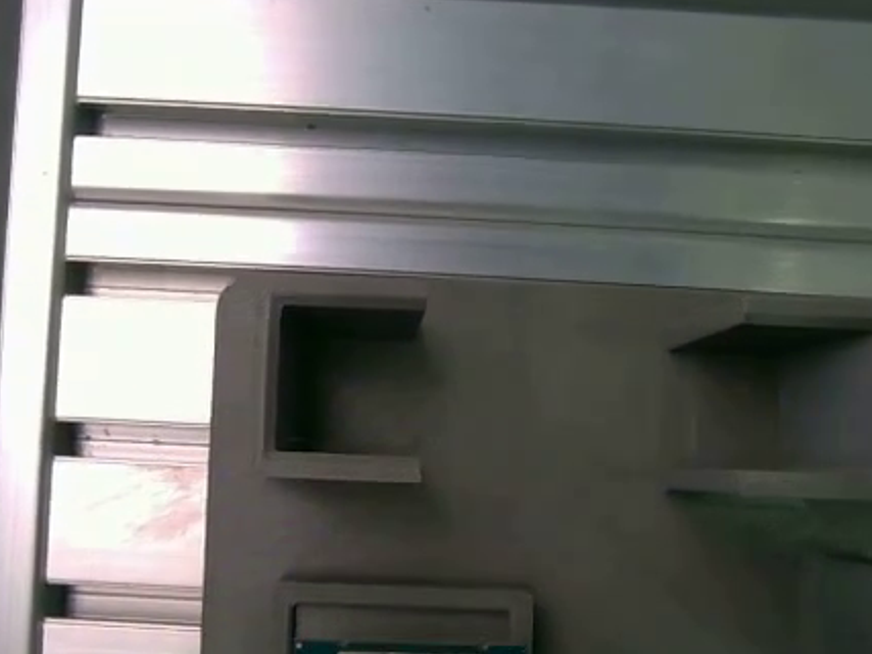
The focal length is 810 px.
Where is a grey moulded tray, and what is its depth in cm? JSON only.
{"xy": [795, 401], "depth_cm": 18.3}
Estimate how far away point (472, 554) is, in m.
0.192
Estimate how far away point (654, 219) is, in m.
0.201
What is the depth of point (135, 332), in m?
0.200
